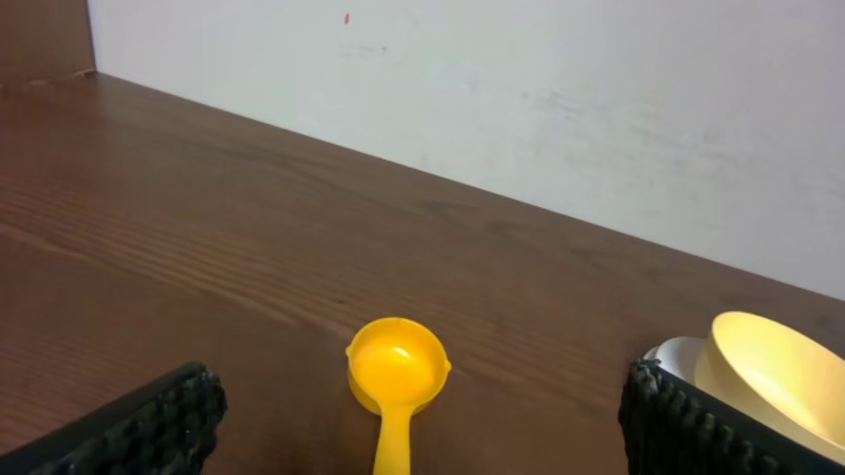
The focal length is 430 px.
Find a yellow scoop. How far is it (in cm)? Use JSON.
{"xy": [400, 367], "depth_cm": 30.5}
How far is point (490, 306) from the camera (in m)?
0.39
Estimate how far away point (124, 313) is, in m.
0.28
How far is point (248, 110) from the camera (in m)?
0.61
